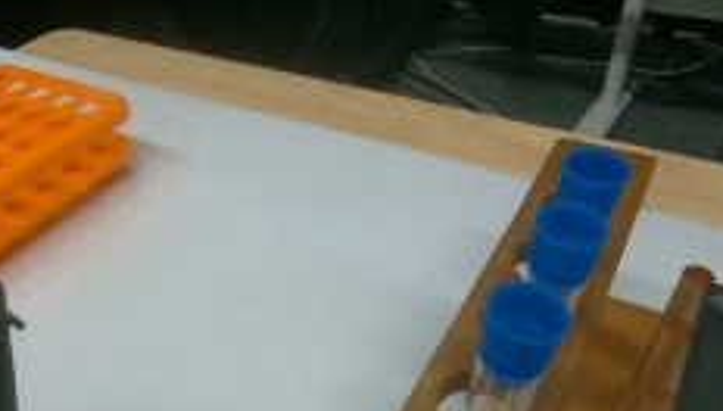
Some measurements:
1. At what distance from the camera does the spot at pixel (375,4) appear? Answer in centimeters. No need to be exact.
176
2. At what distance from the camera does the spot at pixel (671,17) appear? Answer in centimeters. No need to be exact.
203
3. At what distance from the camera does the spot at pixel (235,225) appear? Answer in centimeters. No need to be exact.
37
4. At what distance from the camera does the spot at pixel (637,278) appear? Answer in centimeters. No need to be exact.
33
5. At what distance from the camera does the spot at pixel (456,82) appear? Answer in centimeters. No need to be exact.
193
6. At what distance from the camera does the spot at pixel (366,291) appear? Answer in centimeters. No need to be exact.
33
